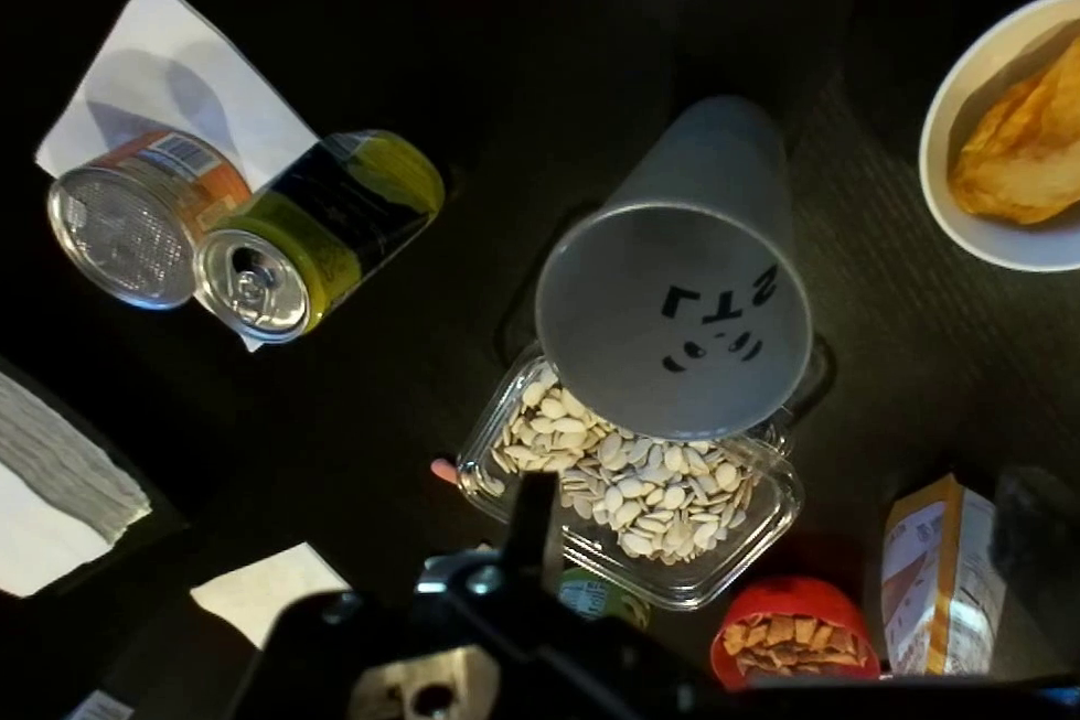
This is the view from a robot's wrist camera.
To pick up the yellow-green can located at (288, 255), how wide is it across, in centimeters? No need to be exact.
Probably around 6 cm.

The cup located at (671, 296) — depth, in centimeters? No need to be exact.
The cup located at (671, 296) sits about 37 cm away.

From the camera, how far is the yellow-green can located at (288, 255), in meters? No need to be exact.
About 0.34 m from the camera.

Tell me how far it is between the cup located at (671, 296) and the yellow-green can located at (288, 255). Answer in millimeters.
It comes to 166 mm.

